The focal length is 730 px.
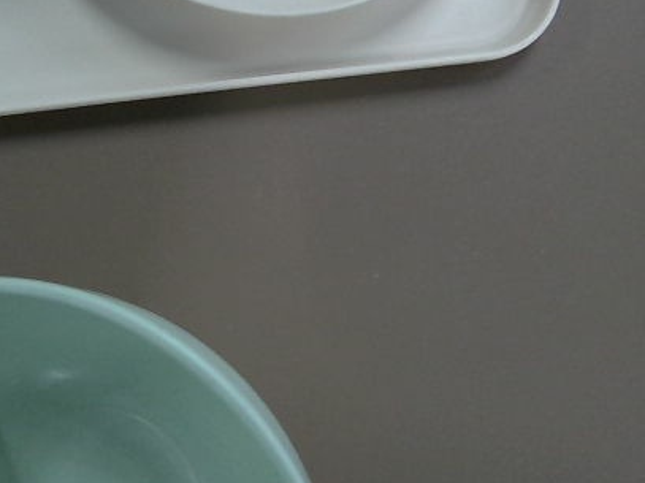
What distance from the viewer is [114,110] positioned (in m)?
0.302

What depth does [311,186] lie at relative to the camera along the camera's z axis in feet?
1.008

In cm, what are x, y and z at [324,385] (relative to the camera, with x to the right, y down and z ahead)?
(0.0, 5.9, 30.5)

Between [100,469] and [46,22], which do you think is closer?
[100,469]

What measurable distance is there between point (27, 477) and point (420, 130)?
201mm

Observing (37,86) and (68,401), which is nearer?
(68,401)

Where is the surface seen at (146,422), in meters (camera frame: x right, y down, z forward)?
(-0.046, 0.047, 0.193)

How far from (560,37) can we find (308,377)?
18.0 centimetres

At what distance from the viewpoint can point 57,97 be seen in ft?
0.975

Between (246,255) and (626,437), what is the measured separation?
17.1 centimetres

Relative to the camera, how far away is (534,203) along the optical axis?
12.39 inches

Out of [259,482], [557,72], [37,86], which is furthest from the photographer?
[557,72]

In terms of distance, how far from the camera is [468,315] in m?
0.311

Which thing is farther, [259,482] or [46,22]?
[46,22]

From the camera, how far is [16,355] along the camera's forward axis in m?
0.179

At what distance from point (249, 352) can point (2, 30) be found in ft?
0.561

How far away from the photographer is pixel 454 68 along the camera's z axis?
31.4cm

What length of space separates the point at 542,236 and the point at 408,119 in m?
0.074

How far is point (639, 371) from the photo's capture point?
313mm

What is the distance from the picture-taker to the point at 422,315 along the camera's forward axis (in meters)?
0.309

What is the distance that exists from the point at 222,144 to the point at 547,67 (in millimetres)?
143

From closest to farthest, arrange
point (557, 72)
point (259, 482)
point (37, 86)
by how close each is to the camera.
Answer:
point (259, 482) < point (37, 86) < point (557, 72)

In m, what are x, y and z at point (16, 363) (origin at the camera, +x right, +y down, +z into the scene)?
(-0.076, 0.031, 0.181)
